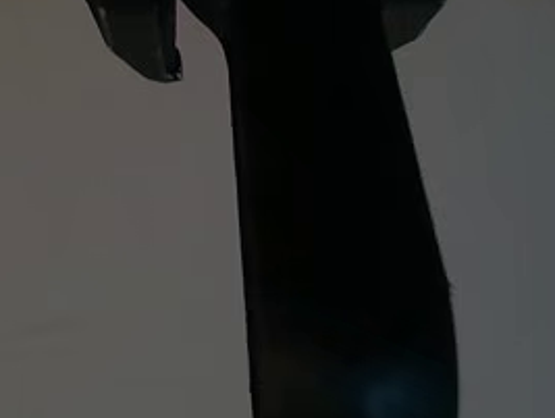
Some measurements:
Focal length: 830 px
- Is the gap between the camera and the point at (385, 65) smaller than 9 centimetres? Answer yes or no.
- Yes.
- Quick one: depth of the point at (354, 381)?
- 5.7 centimetres.
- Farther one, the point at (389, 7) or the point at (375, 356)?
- The point at (389, 7).
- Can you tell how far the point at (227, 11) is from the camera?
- 6.6 centimetres.
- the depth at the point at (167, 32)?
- 8.5 centimetres.
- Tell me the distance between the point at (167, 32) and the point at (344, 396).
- 4.4 centimetres.
